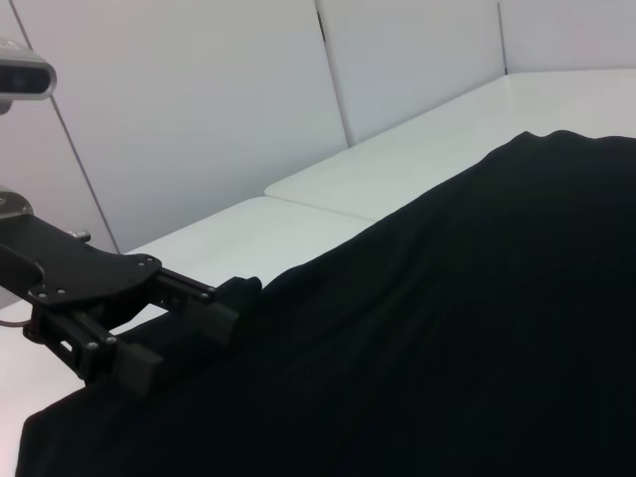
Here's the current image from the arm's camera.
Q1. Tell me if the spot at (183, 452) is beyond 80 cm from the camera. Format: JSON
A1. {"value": false}

